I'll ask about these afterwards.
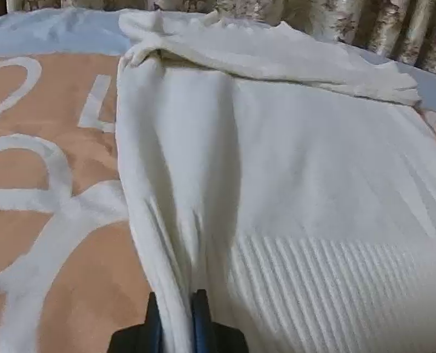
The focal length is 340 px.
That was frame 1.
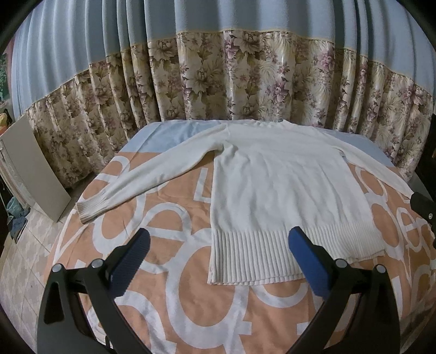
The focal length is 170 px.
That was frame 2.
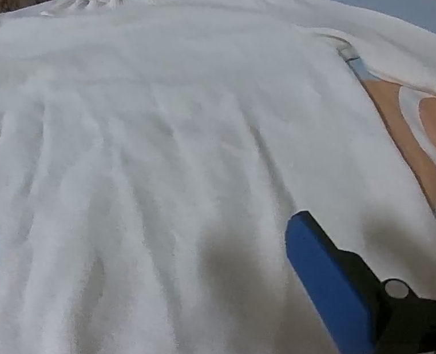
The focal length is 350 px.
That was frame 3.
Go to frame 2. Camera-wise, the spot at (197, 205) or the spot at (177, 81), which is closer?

the spot at (197, 205)

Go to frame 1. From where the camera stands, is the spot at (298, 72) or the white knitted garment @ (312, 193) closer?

the white knitted garment @ (312, 193)

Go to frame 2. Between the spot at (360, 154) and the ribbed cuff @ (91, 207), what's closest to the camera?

the ribbed cuff @ (91, 207)

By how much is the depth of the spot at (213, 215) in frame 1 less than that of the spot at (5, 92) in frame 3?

8.4 centimetres

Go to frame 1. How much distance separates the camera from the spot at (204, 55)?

35.7 centimetres

